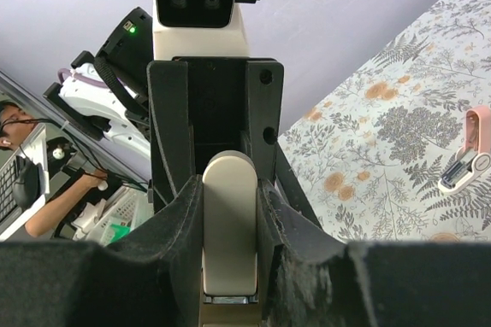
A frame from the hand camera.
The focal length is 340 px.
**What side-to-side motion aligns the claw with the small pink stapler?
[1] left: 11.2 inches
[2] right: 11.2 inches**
2

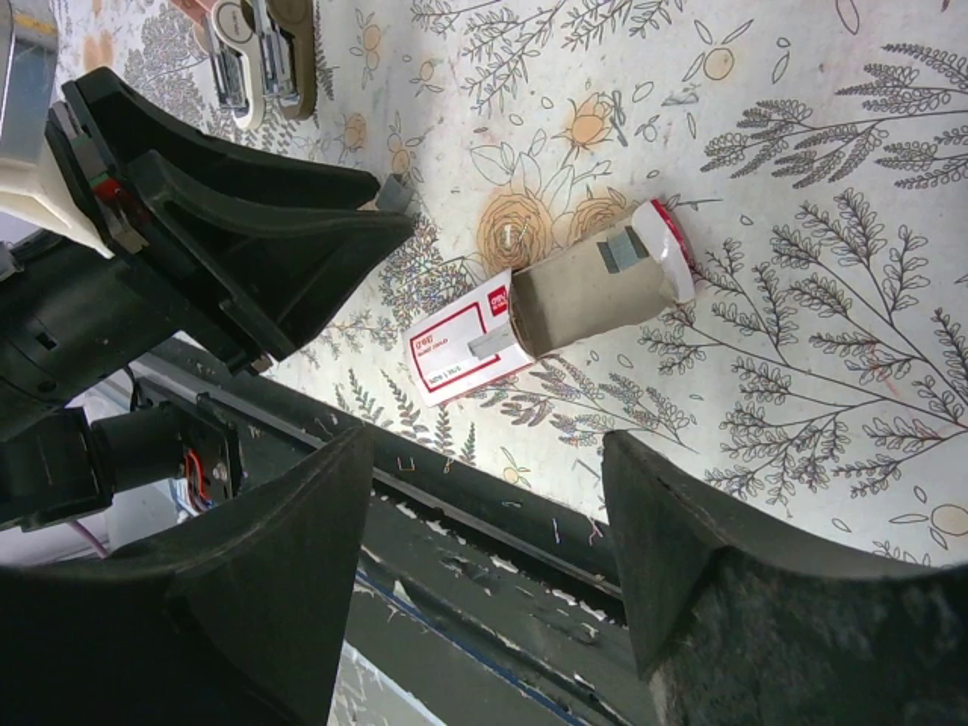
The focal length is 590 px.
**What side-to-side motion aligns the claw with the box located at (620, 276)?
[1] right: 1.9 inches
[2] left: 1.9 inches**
1

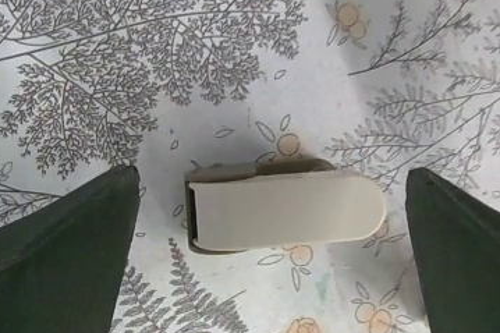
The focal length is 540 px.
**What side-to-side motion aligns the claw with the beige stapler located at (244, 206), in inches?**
Left: 0.4 inches.

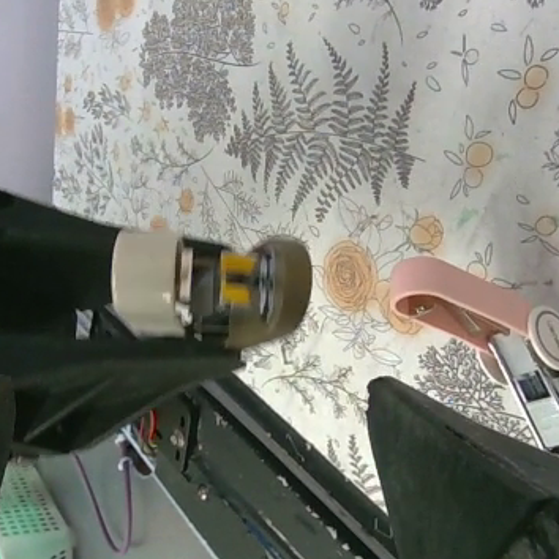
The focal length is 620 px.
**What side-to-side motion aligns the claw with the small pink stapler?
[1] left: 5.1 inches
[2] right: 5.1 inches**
2

